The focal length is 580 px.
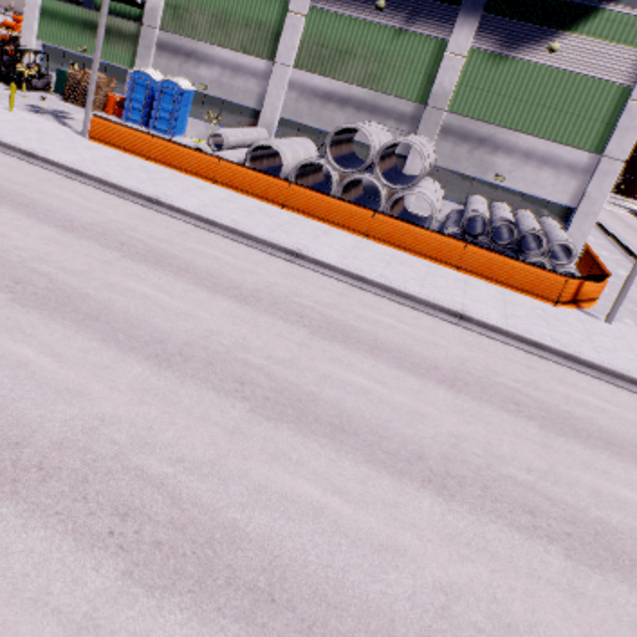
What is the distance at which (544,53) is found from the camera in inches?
1023

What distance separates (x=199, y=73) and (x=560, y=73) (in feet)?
58.1

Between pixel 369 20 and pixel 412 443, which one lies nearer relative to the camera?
pixel 412 443

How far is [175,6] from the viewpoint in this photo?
2898 centimetres

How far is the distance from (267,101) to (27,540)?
88.5 ft

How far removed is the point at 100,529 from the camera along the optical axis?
21.6 feet

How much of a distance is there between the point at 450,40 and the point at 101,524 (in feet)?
86.6

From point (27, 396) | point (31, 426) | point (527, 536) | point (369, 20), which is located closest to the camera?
point (31, 426)

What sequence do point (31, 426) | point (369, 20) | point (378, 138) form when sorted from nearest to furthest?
1. point (31, 426)
2. point (378, 138)
3. point (369, 20)

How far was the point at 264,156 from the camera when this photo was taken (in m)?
26.9

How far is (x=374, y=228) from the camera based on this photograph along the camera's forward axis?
2095cm

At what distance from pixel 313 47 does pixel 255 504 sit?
85.1ft

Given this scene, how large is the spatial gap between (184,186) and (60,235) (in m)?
7.46

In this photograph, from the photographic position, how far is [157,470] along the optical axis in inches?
304

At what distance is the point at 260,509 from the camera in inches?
305

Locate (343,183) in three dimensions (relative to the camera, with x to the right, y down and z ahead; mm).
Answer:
(963, -5616, 23525)

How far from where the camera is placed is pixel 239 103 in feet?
98.3

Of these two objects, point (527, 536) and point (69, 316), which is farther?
point (69, 316)

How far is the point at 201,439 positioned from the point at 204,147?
19.0m

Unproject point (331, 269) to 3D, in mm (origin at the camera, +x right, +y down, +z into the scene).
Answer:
(311, -1505, 17255)

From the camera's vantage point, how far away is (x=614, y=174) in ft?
87.9

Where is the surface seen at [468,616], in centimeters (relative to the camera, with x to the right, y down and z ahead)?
(170, 346, 740)

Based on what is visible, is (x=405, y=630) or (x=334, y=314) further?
(x=334, y=314)
